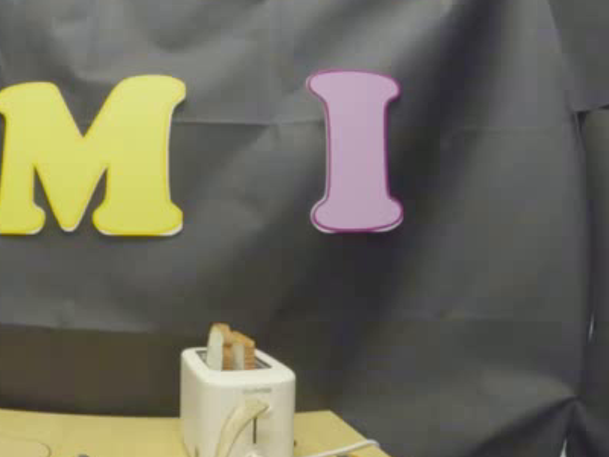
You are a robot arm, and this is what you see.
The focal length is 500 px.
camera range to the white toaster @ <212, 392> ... 52.1 cm
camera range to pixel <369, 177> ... 78.9 cm
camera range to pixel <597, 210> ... 76.4 cm
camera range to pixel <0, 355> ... 68.7 cm
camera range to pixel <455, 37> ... 83.0 cm
